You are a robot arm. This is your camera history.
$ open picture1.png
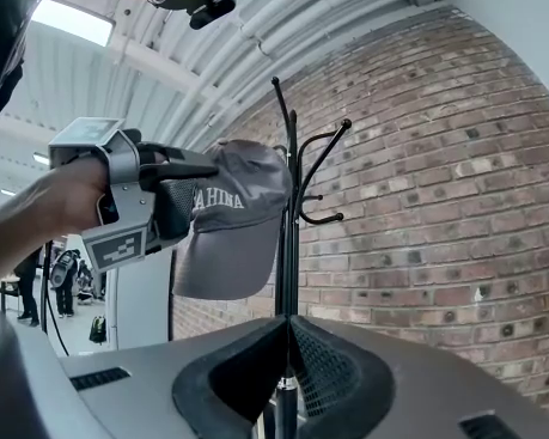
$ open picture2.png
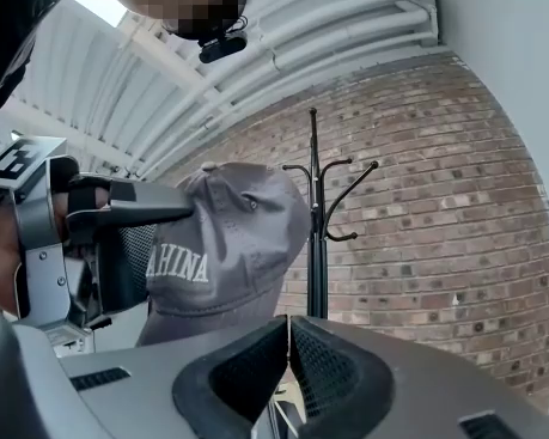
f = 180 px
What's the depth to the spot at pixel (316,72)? approx. 108.9 cm
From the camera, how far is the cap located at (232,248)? approx. 14.7 cm
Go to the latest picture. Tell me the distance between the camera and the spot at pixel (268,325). approx. 9.1 cm
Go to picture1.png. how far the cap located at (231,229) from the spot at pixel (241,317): approx. 85.1 cm
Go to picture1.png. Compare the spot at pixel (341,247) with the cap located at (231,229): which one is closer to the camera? the cap located at (231,229)
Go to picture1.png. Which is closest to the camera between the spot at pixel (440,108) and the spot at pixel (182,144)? the spot at pixel (440,108)
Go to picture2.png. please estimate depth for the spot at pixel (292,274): approx. 79.5 cm
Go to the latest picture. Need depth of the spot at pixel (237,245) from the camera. approx. 15.0 cm
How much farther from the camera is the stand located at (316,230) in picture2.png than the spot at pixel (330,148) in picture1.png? 13.0 cm
